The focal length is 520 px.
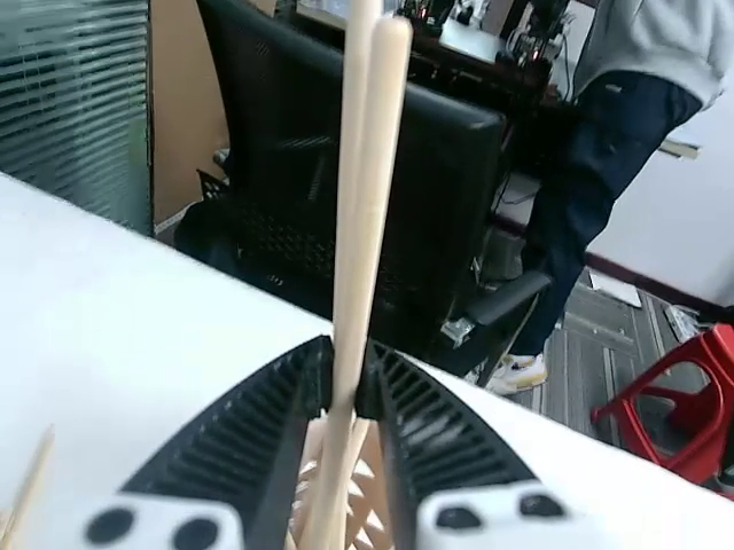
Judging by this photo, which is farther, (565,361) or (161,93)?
(565,361)

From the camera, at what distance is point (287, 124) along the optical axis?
0.635 m

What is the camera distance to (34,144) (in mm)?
846

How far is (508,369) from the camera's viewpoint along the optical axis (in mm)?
1375

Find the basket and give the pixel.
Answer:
[358,504]

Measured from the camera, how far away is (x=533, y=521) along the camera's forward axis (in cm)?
7.4

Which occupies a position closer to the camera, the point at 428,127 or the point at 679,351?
the point at 428,127

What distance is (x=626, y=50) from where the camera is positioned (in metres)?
1.033

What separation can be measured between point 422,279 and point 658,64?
2.438 ft

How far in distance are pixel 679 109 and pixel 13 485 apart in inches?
47.06

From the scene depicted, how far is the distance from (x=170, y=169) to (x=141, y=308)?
841 millimetres

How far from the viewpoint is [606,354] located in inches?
62.05

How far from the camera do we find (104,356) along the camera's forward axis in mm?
367

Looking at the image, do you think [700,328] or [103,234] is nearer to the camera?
[103,234]

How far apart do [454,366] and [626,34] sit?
0.774 metres

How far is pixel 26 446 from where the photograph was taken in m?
0.307

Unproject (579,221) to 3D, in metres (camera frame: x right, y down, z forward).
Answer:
(0.458, -0.123, 1.181)

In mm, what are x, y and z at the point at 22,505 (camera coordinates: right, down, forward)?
(-195, 126, 282)

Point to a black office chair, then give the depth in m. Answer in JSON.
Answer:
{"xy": [430, 183], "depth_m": 0.510}
